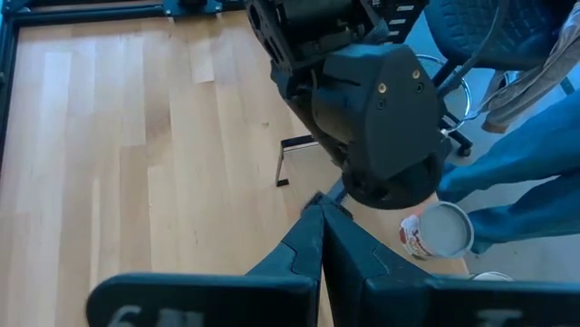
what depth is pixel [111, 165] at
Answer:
0.529 m
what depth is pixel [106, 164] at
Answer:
0.528 m
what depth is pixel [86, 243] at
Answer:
0.478 m
